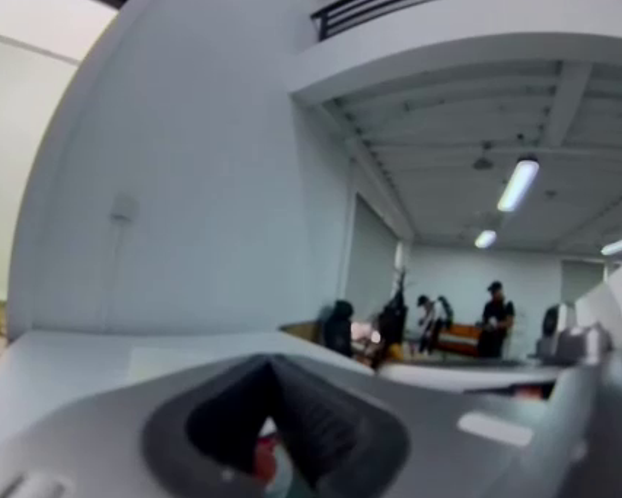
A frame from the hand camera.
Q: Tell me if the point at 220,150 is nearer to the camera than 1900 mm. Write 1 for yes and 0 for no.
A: 1
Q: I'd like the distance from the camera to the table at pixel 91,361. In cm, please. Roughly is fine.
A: Its depth is about 38 cm.
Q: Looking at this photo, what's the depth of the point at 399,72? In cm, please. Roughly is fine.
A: About 110 cm.
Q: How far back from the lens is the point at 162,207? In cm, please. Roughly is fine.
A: Estimated at 75 cm.
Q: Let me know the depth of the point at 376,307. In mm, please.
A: Approximately 3825 mm.
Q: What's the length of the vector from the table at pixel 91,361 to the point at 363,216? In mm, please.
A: roughly 3002 mm
